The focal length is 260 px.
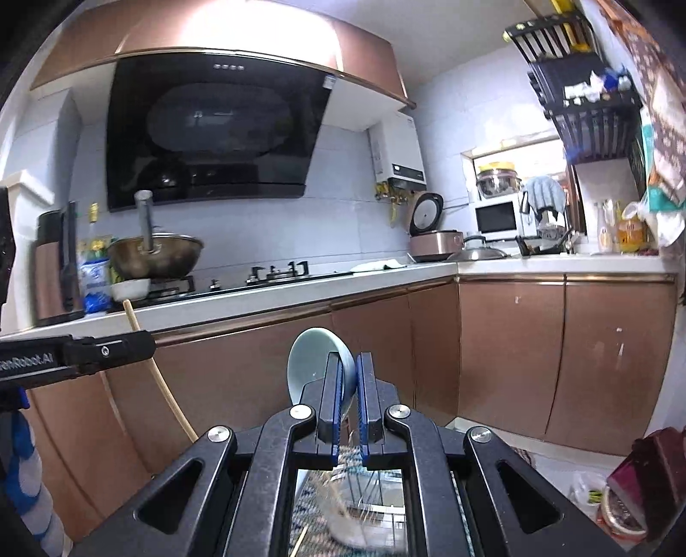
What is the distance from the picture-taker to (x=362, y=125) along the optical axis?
1328 mm

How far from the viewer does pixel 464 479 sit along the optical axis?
61 mm

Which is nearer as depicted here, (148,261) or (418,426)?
(418,426)

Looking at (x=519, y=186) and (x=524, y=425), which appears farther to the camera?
(x=519, y=186)

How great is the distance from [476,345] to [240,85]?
52.48 inches

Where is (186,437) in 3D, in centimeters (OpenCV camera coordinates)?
(-36.0, 32.4, 43.9)

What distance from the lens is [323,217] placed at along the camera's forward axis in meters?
1.287

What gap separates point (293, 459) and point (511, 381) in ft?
3.452

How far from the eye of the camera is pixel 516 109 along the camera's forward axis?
103.5cm

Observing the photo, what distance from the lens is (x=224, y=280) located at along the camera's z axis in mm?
1020

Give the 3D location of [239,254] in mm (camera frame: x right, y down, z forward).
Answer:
(-468, -158, 1051)

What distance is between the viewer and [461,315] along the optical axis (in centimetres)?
100.7

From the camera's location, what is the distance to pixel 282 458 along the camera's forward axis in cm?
6.0

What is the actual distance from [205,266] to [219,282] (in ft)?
0.302

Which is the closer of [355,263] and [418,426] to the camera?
[418,426]

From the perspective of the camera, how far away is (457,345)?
102.3 centimetres

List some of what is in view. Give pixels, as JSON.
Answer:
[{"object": "wire-sided utensil holder", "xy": [368, 510]}]

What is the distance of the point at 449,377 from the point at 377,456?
1.068m
